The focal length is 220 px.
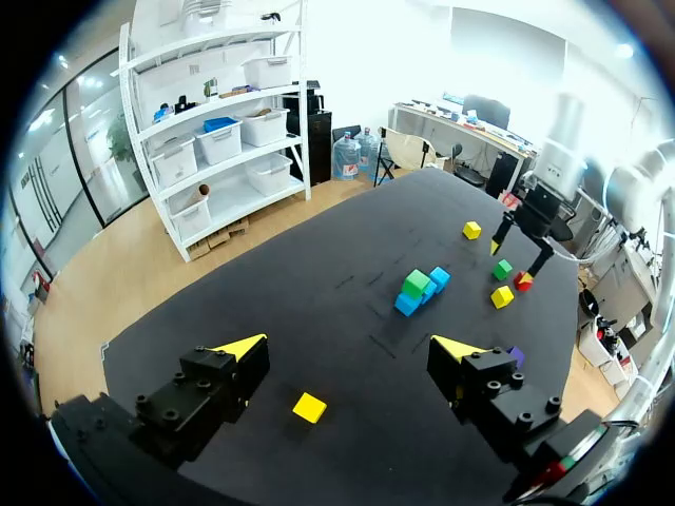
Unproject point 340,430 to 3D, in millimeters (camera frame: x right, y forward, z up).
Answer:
(-10, 220, -220)

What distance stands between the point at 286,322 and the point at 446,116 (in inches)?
101.98

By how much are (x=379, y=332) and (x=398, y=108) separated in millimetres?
2643

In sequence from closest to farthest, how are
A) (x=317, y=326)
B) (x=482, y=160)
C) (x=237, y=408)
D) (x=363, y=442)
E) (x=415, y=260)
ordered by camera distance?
(x=237, y=408)
(x=363, y=442)
(x=317, y=326)
(x=415, y=260)
(x=482, y=160)

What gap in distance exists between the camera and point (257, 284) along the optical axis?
0.370 meters

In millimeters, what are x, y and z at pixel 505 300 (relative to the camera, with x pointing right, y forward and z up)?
(292, 330, -80)

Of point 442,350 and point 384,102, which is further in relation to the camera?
point 384,102

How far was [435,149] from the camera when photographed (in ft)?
8.769

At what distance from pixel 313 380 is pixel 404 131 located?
10.414 feet

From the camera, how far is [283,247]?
1.428 ft

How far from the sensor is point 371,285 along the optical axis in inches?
15.08

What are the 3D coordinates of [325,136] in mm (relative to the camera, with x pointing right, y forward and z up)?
(-194, 1720, 1053)

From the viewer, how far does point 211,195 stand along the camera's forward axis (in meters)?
1.545

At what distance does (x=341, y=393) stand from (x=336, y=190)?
187.1 cm

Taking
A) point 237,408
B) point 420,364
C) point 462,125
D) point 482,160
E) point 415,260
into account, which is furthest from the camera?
point 482,160

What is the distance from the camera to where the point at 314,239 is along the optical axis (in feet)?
1.492

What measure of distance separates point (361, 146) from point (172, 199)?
1707mm

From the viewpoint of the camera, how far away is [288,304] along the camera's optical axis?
34.8 cm

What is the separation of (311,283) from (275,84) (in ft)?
4.378

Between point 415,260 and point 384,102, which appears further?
point 384,102

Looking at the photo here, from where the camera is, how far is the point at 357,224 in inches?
19.49

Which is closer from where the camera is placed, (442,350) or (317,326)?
(442,350)

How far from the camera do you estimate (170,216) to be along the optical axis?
1.068 m
